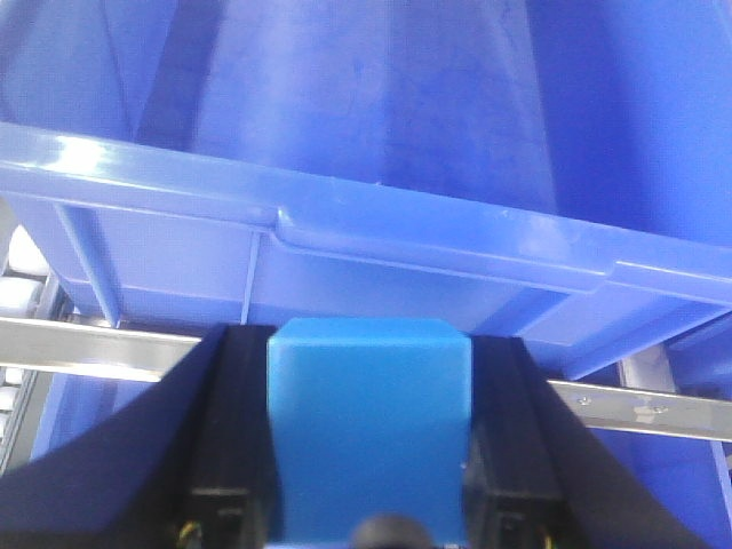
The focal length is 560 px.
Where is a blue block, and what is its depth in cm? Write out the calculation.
Position in the image: (370, 395)
Edges: (272, 431), (468, 431)
Size in the image = 468 − 272 = 196 px
True size ≈ 3.2 cm
Distance from the camera = focal length × true size ÷ size in the image = 560 × 3.2 ÷ 196 = 9.1 cm
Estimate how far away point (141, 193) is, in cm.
17.7
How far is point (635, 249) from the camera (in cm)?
20.5
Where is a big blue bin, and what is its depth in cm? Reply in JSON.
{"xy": [492, 166], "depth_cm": 44.3}
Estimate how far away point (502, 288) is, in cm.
24.1
